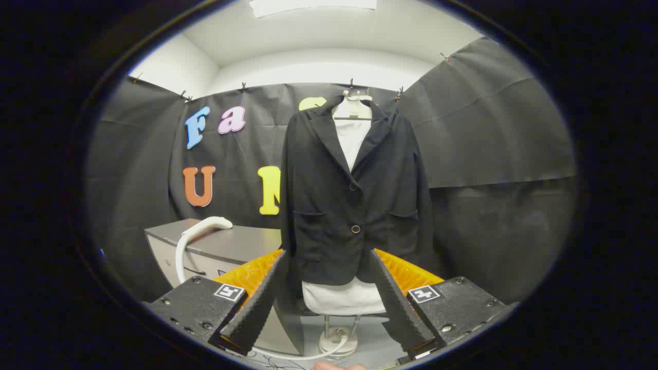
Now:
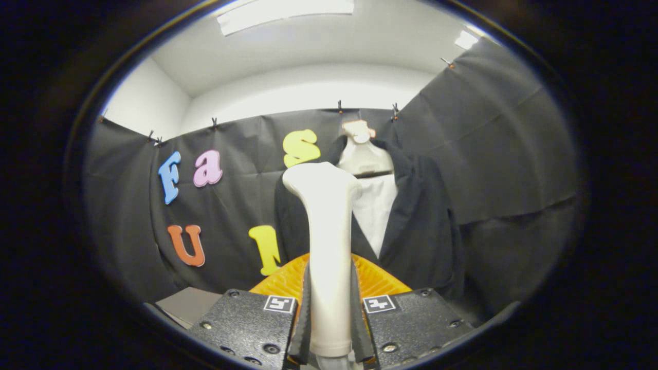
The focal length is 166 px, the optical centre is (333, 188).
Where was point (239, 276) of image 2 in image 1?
[238, 215]
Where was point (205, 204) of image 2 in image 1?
[224, 147]
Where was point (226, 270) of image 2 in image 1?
[227, 209]
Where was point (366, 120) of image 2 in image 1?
[372, 96]
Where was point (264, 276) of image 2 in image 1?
[261, 215]
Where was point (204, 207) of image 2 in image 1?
[223, 150]
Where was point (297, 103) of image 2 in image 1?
[316, 76]
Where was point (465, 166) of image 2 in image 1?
[448, 136]
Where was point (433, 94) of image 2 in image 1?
[430, 81]
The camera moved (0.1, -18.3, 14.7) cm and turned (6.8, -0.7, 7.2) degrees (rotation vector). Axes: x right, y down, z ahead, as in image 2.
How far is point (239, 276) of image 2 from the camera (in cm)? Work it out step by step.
In image 1: (238, 215)
Lens distortion: too large to triangulate
Depth ≈ 62.2 cm
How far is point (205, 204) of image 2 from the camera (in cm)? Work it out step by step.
In image 1: (224, 147)
Lens distortion: too large to triangulate
Depth ≈ 65.8 cm
